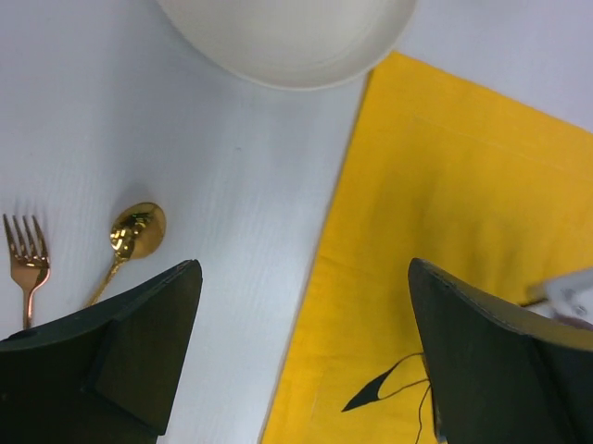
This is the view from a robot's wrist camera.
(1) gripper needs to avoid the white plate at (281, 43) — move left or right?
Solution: right
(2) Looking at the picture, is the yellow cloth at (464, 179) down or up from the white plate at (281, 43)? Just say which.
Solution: down
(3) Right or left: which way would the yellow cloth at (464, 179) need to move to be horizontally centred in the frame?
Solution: left
